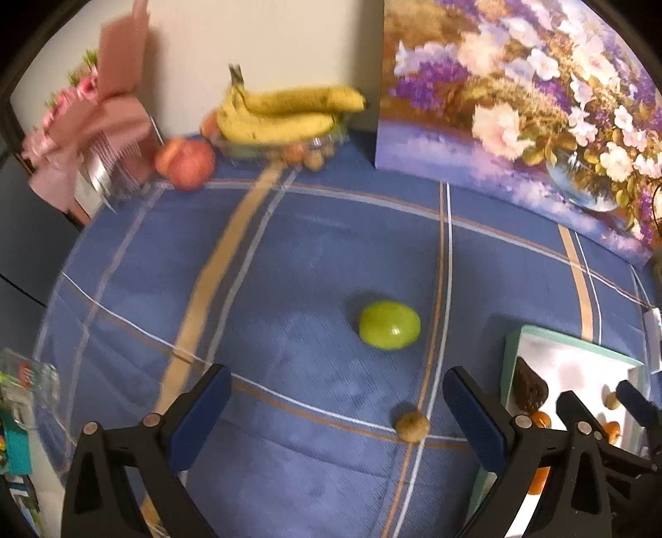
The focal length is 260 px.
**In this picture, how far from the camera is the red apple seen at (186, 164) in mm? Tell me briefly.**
The red apple seen at (186, 164) sits about 274 millimeters away.

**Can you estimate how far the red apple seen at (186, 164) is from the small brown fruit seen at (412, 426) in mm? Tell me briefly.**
It comes to 395 millimeters.

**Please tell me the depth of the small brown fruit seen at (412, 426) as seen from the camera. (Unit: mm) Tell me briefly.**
Depth: 166 millimeters.

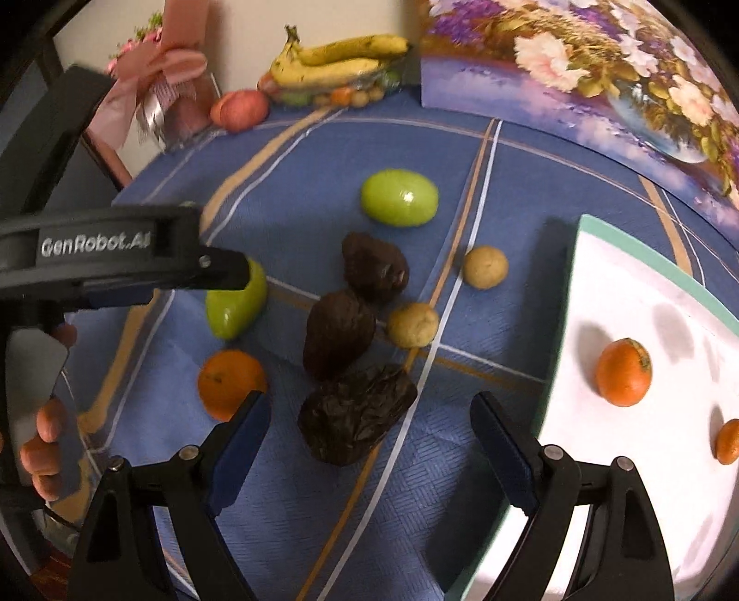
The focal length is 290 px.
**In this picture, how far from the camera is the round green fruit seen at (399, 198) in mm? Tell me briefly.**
The round green fruit seen at (399, 198) sits about 162 millimeters away.

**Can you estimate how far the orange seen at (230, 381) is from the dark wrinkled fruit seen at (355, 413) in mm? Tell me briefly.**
It comes to 63 millimeters.

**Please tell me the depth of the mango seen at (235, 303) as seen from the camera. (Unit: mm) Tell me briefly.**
Depth: 145 millimeters.

